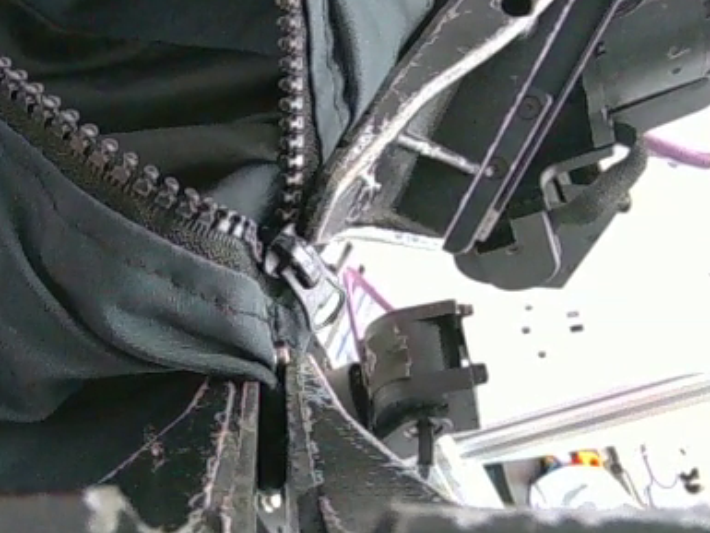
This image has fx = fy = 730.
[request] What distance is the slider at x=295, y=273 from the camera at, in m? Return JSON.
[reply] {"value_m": 0.132}
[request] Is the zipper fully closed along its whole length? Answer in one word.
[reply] No
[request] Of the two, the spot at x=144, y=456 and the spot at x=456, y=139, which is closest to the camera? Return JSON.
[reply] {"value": "spot at x=144, y=456"}
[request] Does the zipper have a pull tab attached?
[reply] Yes, a metal one
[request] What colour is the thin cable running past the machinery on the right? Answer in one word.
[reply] Pink
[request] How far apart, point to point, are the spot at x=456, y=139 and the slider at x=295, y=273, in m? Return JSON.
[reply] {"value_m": 0.086}
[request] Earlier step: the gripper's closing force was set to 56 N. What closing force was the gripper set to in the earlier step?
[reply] The gripper's closing force was set to 56 N.
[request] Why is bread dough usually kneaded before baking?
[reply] To develop the gluten
